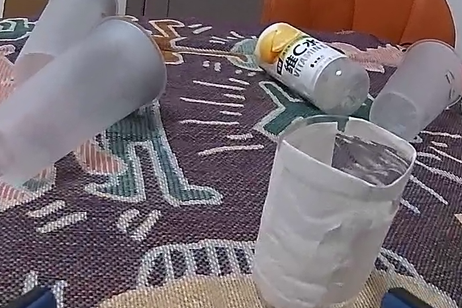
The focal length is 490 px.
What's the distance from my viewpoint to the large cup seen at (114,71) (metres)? 0.366 m
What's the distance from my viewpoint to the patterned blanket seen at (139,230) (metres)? 0.312 m
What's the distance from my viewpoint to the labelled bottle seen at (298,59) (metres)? 0.496 m
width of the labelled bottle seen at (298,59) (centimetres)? 6.1 cm
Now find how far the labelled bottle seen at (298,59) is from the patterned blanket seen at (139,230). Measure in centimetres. 27.3 cm
